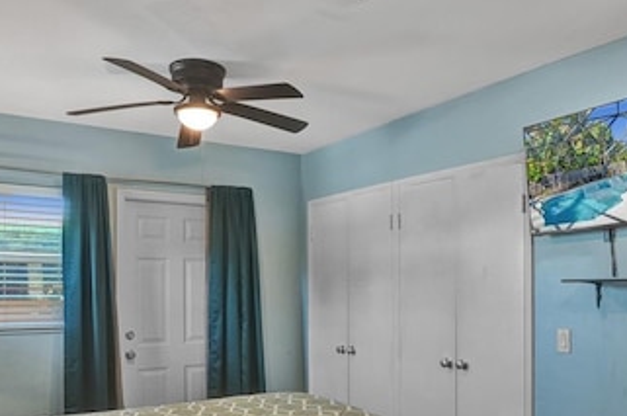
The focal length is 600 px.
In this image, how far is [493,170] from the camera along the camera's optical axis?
334 centimetres

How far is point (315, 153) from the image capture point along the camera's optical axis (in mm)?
5036

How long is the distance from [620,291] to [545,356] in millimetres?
527

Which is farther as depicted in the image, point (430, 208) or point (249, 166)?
point (249, 166)

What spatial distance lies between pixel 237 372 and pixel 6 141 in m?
2.22

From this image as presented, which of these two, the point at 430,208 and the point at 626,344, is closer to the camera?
the point at 626,344

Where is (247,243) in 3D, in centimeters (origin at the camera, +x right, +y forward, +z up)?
(-51, 477, -29)

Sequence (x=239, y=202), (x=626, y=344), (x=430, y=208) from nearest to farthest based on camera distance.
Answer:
(x=626, y=344) → (x=430, y=208) → (x=239, y=202)

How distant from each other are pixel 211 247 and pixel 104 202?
832mm

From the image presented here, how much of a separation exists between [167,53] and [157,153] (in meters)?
1.68

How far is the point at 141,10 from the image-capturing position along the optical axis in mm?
2595

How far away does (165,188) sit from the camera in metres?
4.61

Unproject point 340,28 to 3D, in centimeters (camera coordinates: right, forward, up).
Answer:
(13, 275, 78)

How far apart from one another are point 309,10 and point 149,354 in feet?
9.26

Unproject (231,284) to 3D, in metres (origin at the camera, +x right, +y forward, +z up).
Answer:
(-0.62, 4.64, -0.60)

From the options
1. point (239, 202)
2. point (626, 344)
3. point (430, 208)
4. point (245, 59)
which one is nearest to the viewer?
point (626, 344)

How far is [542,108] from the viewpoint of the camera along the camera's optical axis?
3.12 meters

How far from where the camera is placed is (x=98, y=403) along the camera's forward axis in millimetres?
4005

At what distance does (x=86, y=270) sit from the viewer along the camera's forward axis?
414cm

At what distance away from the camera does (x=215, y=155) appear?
190 inches

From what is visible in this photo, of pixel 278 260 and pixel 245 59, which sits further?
pixel 278 260

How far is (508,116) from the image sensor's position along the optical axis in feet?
10.9

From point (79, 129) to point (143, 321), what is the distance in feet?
4.59
